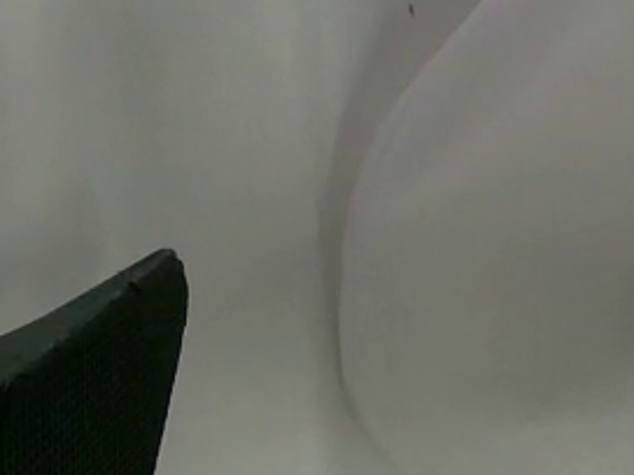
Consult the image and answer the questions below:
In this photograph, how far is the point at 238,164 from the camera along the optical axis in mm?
214

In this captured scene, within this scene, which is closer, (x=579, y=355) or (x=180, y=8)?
(x=579, y=355)

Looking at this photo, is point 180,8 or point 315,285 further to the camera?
point 315,285

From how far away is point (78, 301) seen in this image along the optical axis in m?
0.126

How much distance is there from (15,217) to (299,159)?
2.89 inches

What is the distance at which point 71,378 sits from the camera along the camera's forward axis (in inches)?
4.27

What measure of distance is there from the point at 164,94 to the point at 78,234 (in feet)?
0.117

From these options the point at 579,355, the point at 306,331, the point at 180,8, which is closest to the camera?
the point at 579,355

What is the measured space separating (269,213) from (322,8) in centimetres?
5.6

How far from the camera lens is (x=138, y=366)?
0.430 ft

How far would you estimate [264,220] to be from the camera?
220 mm

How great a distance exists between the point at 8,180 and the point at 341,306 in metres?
0.090

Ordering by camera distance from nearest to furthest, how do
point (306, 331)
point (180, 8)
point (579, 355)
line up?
1. point (579, 355)
2. point (180, 8)
3. point (306, 331)

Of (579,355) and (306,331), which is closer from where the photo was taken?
(579,355)

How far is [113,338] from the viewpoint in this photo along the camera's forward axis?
0.121m

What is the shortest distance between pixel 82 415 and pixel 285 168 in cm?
12.0

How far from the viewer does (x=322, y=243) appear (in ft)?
0.765

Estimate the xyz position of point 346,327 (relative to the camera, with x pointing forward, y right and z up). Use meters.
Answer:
(0.232, 0.008, -0.022)

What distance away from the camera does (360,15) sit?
9.55 inches

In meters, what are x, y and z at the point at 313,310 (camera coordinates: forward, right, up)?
(0.232, 0.000, -0.018)

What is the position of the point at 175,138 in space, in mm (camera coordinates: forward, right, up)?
(202, -30, 22)

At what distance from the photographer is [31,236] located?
7.09 inches
